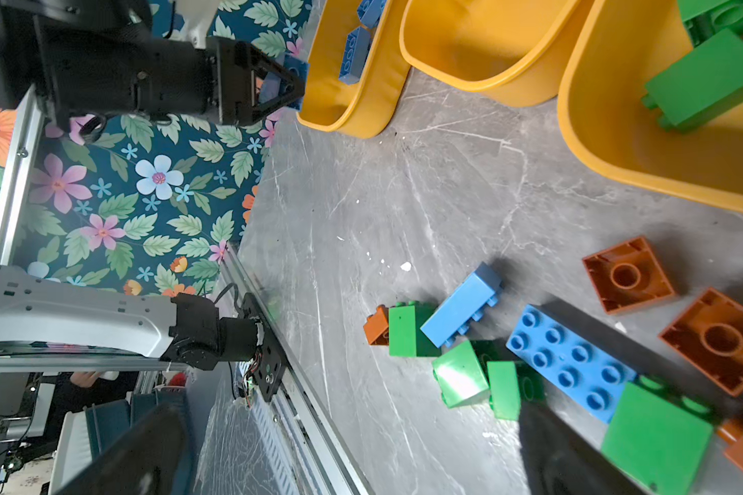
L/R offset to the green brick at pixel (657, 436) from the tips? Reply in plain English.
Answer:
The lateral shift required before the jaws line up with the green brick at pixel (657, 436) is 14.4 cm to the right.
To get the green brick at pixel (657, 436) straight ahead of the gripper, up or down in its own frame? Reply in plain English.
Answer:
To aim directly at the green brick at pixel (657, 436), the end effector must shift, in its own frame, down.
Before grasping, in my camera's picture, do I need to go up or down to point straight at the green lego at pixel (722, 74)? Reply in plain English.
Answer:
In the camera picture, the vertical way to aim at the green lego at pixel (722, 74) is up.
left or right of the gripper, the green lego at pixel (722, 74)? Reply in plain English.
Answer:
To center on the green lego at pixel (722, 74), the arm must translate right.
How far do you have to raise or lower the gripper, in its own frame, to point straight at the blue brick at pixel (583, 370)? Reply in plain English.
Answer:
The up/down move of the end effector in its own frame that lines it up with the blue brick at pixel (583, 370) is 7.0 cm down.
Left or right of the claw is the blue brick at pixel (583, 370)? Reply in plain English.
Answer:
With respect to the fingers, the blue brick at pixel (583, 370) is located on the right.
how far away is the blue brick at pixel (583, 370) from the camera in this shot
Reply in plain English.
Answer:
Along the camera's viewing axis, the blue brick at pixel (583, 370) is 19.4 cm out.
